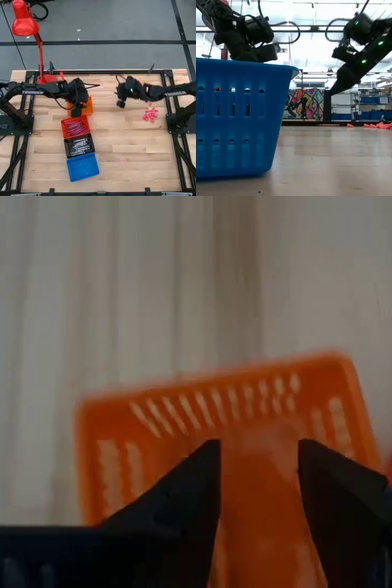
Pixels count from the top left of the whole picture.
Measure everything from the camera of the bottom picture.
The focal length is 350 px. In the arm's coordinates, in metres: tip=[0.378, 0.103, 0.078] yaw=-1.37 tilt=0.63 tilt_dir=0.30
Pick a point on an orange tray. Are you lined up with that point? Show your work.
Orange tray: pixel (232, 418)
Spot straight below the gripper: (265, 472)
Offset right in the picture ≈ -0.016 m
Offset up in the picture ≈ 0.028 m
Picture right, in the arm's axes = (cos(yaw), sin(yaw)) = (cos(-1.37), sin(-1.37)) = (0.199, -0.980)
Picture up, in the arm's axes = (-sin(yaw), cos(yaw)) = (0.980, 0.199)
Move = offset right × picture right + offset up × picture up = -0.016 × (0.199, -0.980) + 0.028 × (0.980, 0.199) = (0.024, 0.021) m
Target = tip + move = (0.378, 0.103) + (0.024, 0.021) = (0.402, 0.124) m
Distance to move = √(0.024² + 0.021²) = 0.032 m
Lined up (within 0.02 m)? 0.032 ≥ 0.02, so no
